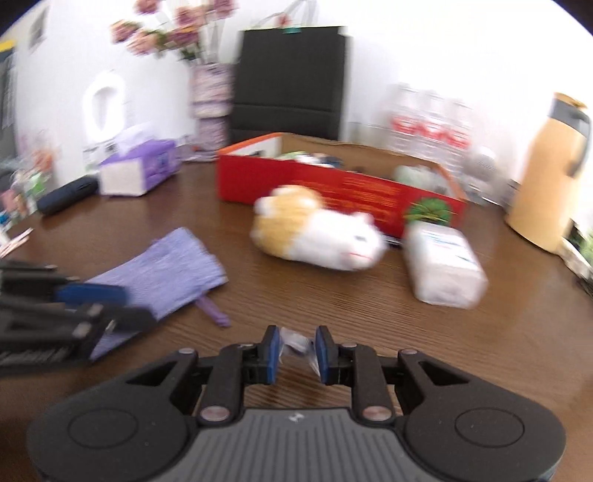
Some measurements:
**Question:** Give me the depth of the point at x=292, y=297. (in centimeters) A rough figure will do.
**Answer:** 23 cm.

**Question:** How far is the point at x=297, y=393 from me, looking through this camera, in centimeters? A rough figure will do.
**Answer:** 16 cm.

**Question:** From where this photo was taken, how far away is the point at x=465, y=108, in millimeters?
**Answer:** 461 mm.

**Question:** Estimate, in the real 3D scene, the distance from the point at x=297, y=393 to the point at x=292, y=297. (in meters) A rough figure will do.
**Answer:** 0.09 m.

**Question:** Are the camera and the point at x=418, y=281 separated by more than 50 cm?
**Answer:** No.

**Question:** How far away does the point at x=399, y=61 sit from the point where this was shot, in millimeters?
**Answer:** 467 mm.

